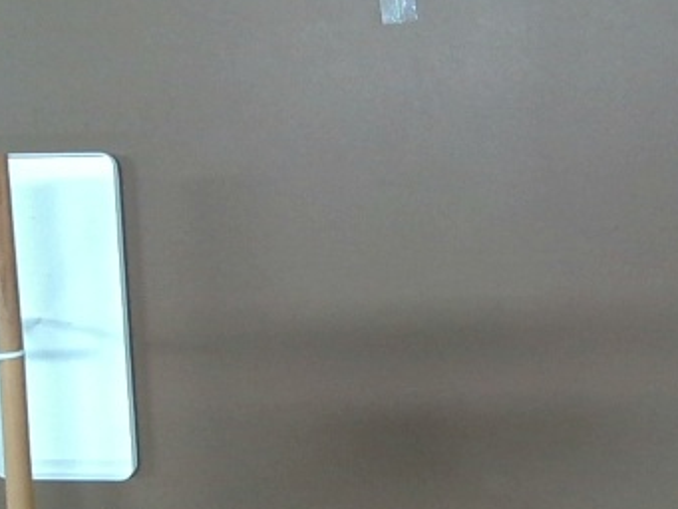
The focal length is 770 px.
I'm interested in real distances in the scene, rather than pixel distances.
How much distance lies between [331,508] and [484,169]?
270 millimetres

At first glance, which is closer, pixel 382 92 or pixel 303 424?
pixel 382 92

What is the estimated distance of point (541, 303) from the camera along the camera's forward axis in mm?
531

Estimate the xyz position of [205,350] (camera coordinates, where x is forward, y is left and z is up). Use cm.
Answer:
(57.2, 9.5, -7.0)

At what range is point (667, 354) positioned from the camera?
521 mm

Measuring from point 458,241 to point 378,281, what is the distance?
6.3 cm

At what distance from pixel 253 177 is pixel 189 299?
0.326 feet

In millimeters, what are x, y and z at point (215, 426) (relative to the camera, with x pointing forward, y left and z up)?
(578, 89, -126)

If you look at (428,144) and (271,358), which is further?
(271,358)

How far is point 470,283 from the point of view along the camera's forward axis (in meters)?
0.537

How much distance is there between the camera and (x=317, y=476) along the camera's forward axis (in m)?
0.570

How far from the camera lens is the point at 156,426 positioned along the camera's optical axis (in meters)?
0.585

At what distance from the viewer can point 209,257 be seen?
22.20 inches

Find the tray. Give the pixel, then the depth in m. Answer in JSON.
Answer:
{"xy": [72, 317], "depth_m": 0.581}

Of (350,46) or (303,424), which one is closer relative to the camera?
(350,46)

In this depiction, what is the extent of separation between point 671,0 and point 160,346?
17.03 inches

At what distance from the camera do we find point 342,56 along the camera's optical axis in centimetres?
53.3

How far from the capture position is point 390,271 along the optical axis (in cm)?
54.5
